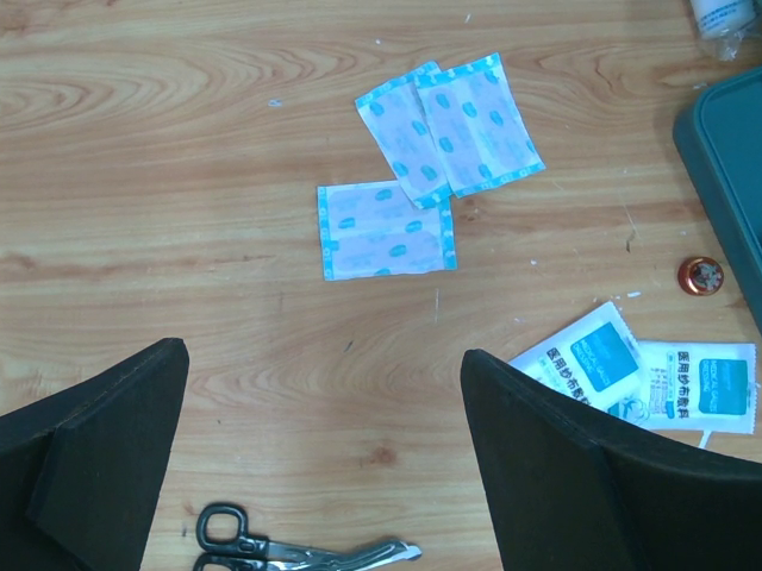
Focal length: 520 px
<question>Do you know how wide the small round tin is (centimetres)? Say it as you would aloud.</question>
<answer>three centimetres</answer>
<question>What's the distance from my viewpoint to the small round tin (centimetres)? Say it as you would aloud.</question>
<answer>thirty-three centimetres</answer>
